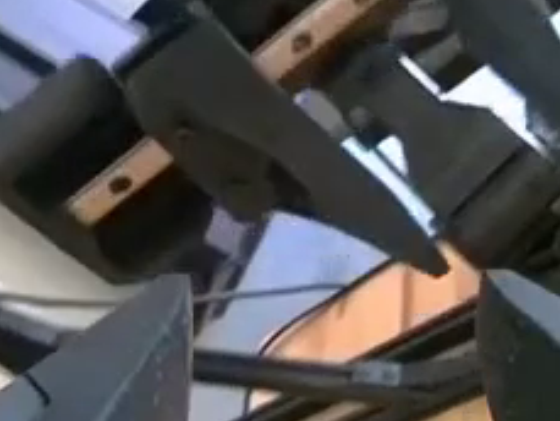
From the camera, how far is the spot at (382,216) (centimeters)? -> 16.4 centimeters.
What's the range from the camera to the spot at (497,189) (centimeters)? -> 45.9 centimeters.
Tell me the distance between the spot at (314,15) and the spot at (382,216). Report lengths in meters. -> 0.066 meters.
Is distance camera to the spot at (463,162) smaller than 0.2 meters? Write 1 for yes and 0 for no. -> 0
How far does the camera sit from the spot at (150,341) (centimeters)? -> 8.3 centimeters.
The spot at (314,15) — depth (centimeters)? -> 20.3 centimeters.
